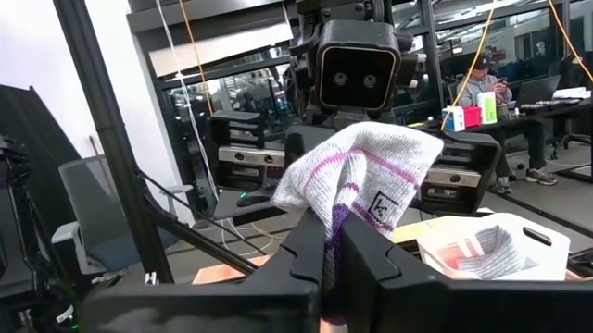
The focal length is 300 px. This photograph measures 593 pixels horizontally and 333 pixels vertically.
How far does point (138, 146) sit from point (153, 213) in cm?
307.3

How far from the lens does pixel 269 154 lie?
0.205 metres

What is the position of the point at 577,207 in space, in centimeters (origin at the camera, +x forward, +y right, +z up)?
(232.8, 214.6, -32.8)

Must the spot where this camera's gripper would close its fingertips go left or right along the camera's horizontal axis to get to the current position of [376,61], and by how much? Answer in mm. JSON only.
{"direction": "right", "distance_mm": 35}

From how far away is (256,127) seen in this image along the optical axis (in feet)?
0.678

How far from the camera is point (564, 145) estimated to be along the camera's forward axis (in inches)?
138.91

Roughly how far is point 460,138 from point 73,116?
3.554 meters

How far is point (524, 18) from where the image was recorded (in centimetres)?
345.1

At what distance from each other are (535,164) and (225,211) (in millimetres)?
3303

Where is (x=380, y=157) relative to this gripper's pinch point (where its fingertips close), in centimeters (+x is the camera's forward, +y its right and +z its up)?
(0.8, 2.0, 2.2)

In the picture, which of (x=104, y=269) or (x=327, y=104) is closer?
(x=327, y=104)

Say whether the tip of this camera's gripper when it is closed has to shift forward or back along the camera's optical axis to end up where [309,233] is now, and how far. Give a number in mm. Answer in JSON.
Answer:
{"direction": "back", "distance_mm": 27}

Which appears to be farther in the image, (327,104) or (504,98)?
(504,98)

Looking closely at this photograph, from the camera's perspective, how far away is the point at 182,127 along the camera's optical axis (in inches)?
144.69

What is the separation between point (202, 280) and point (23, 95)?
2.686 meters

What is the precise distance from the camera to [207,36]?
348.4 cm

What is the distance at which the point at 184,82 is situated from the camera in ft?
11.772

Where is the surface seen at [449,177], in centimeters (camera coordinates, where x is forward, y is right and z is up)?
(19.4, 9.5, -0.7)

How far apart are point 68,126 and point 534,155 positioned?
4.573 metres

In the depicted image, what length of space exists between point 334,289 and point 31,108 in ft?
10.370

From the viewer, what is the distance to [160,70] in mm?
3562

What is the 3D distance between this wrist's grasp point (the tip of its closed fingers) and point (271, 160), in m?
0.106

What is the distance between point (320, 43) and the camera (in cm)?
19.1

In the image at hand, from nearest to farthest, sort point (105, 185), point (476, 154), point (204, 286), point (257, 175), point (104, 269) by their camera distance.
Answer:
1. point (204, 286)
2. point (476, 154)
3. point (257, 175)
4. point (104, 269)
5. point (105, 185)

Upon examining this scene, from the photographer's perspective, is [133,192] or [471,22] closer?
[133,192]

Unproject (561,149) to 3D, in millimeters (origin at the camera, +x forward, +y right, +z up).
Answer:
(3532, 3060, 194)

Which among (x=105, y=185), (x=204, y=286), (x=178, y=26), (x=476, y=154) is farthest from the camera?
(x=178, y=26)
